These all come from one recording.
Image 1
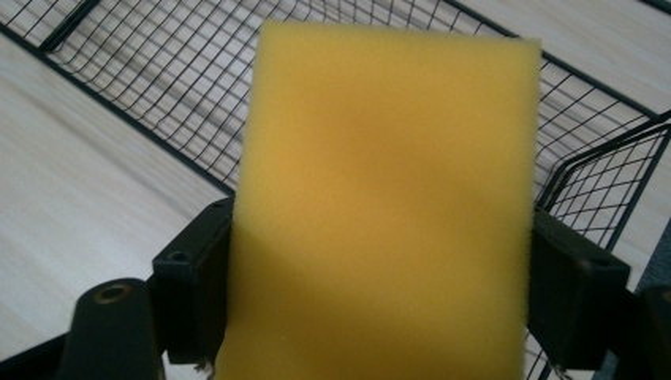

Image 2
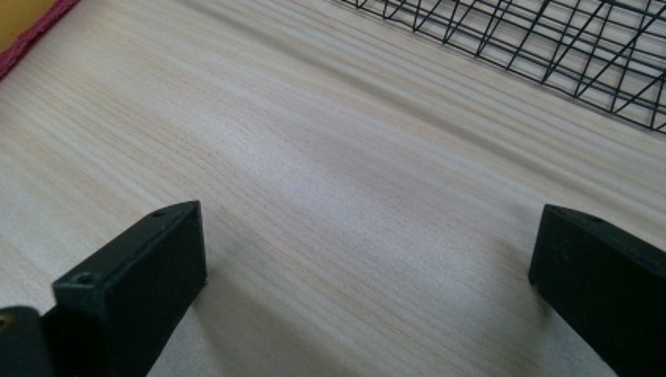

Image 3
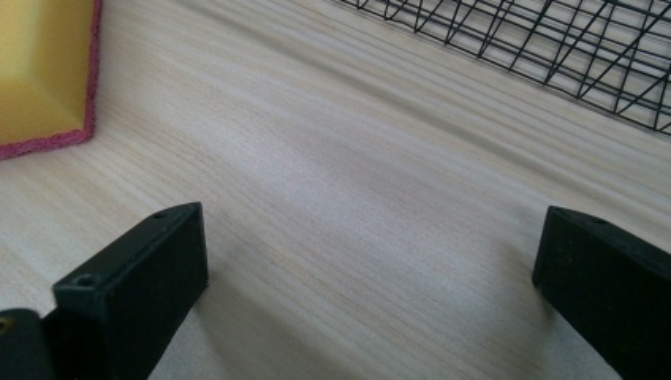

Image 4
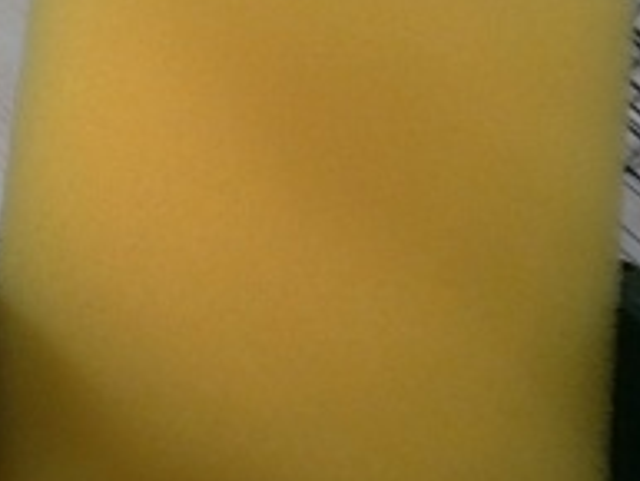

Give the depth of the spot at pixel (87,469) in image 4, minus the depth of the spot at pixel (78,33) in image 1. -0.199 metres
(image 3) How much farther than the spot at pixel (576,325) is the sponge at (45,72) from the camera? about 0.030 metres
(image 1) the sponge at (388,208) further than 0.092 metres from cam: no
